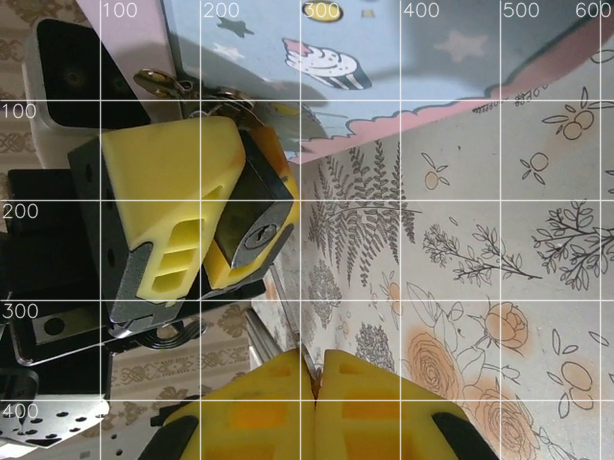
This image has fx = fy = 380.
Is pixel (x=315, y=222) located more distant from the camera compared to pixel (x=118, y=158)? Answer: Yes
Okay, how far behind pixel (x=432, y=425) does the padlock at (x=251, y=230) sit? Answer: About 0.047m
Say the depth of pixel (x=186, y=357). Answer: About 0.709m
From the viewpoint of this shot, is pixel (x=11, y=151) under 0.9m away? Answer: Yes
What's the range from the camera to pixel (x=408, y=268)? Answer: About 0.186m
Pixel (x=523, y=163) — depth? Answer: About 0.118m
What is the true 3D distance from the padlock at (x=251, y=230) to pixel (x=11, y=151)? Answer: About 0.679m
